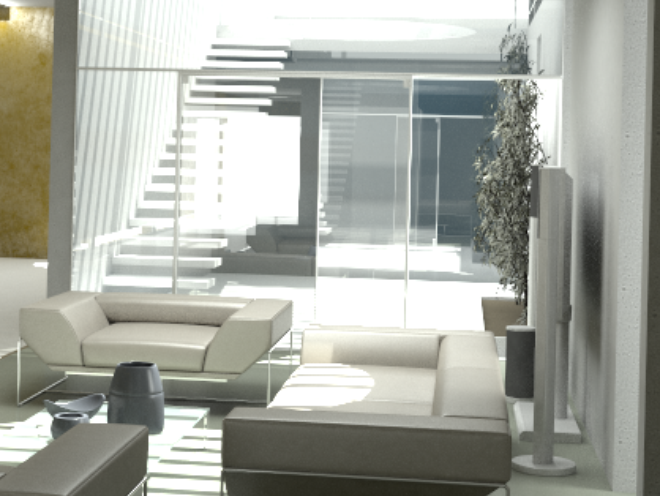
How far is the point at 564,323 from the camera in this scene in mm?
7985

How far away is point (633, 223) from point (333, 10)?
4.57 m

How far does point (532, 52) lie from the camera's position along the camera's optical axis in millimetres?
10401

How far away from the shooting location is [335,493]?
5.09m

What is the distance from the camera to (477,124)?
54.2 ft

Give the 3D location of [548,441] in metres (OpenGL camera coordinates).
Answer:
(1.05, -0.93, -6.94)

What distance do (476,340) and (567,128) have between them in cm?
365

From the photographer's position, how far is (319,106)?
10540 millimetres

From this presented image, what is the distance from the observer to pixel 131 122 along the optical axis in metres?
10.7

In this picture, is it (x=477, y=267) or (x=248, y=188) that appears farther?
(x=477, y=267)

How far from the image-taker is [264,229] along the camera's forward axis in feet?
34.9

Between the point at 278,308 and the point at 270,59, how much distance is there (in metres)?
2.85

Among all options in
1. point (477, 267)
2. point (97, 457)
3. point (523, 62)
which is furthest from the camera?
point (477, 267)

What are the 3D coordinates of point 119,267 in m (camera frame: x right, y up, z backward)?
(-1.63, -0.15, -10.81)

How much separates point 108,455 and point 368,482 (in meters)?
1.07

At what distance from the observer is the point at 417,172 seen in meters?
16.6

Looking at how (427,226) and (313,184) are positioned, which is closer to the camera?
(313,184)

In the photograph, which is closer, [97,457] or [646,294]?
[97,457]

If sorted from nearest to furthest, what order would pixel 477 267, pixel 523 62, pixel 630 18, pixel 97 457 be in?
1. pixel 97 457
2. pixel 630 18
3. pixel 523 62
4. pixel 477 267

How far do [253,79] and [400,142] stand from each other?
121cm

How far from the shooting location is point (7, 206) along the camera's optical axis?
18.2 metres

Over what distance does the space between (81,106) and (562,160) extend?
3.69 metres

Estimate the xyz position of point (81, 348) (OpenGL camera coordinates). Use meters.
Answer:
(-1.43, -0.57, -8.06)
